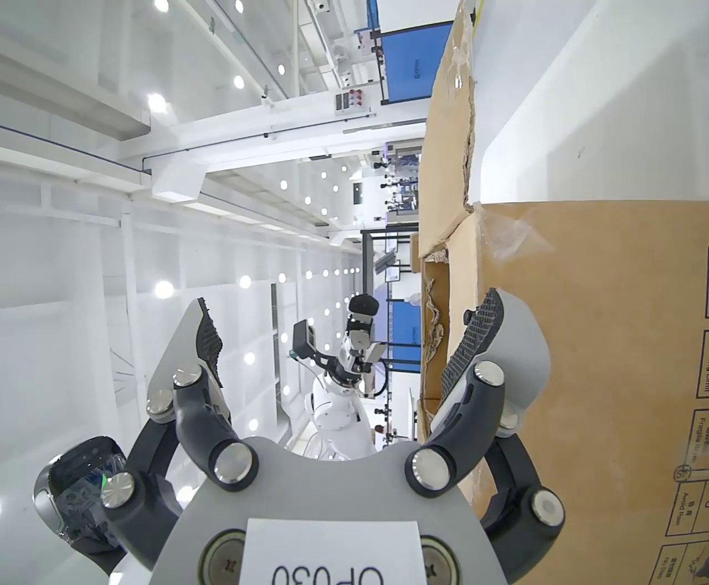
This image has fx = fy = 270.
Operator: Depth comparison between the spot at pixel (595, 77) and the spot at pixel (364, 354): which is farther?
[A] the spot at pixel (364, 354) [B] the spot at pixel (595, 77)
Robot: A
Operator: How far away from the viewer does the spot at pixel (429, 371) sit?
[A] 24.1 cm [B] 40.6 cm
Robot: B
Operator: Compute the depth of the spot at pixel (65, 497) in camera coordinates.
[A] 81.0 cm [B] 42.6 cm [C] 22.4 cm
Robot: B
Operator: How far is the spot at pixel (429, 371) away from the spot at pixel (595, 77)?
[A] 26.4 cm [B] 39.5 cm [C] 59.2 cm [D] 17.6 cm
Robot: B
Operator: Which object lies further away from the lens, the spot at pixel (301, 327) or the spot at pixel (437, 291)?
[A] the spot at pixel (437, 291) [B] the spot at pixel (301, 327)
Robot: B
Operator: How distant is the spot at pixel (301, 327) from the spot at pixel (364, 354)?
[A] 12.5 cm [B] 21.2 cm [C] 35.9 cm [D] 7.3 cm
Robot: A
Operator: i need the depth for the spot at pixel (512, 157)
[A] 19.2 cm [B] 40.5 cm
Robot: B
Operator: Using depth, how far is the spot at pixel (512, 157) from the spot at pixel (65, 497)?
[A] 98.6 cm [B] 175.4 cm
Robot: A
